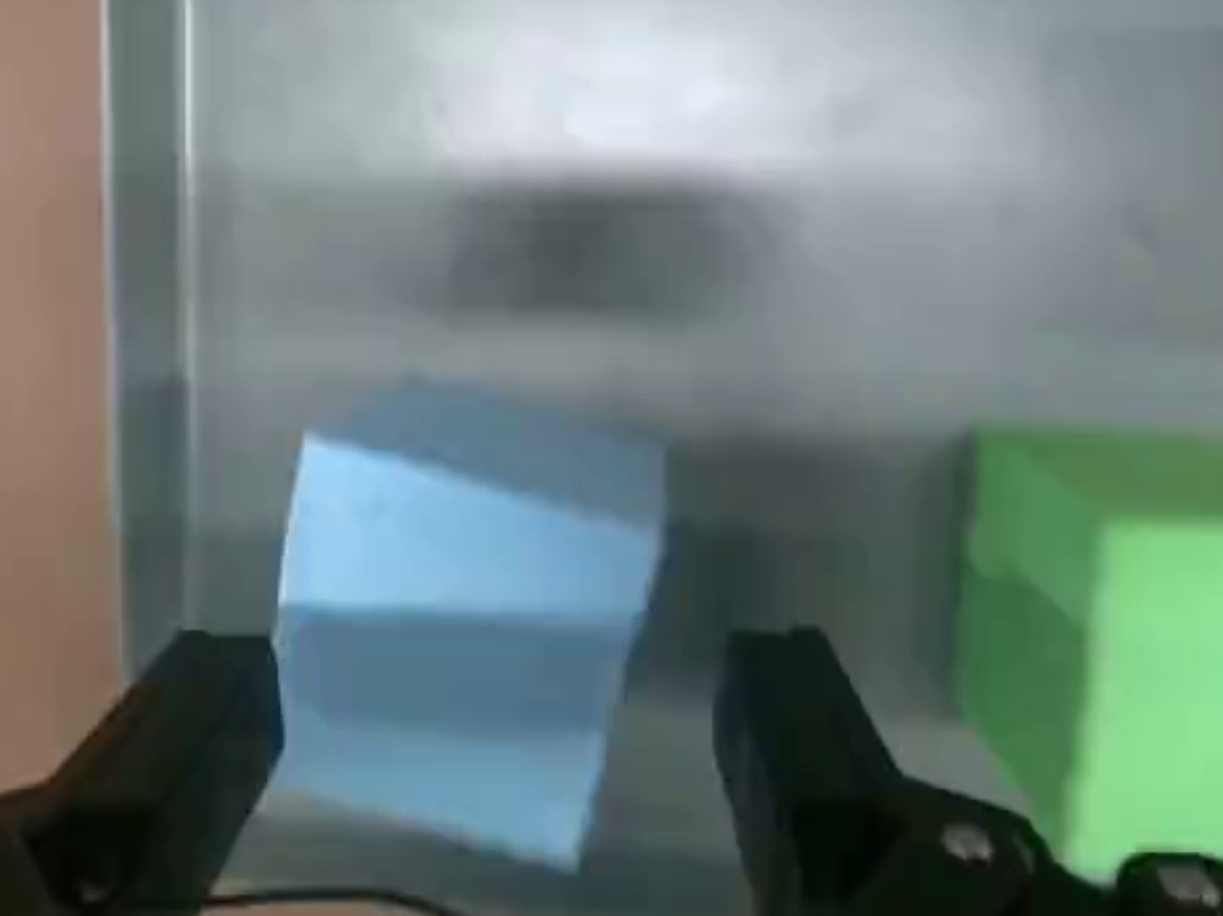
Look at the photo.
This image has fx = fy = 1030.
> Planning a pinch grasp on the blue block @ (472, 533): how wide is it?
5.6 cm
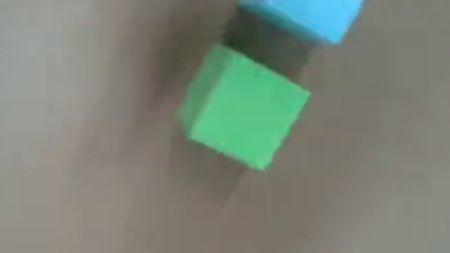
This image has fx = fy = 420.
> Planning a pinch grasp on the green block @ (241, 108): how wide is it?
8.0 cm
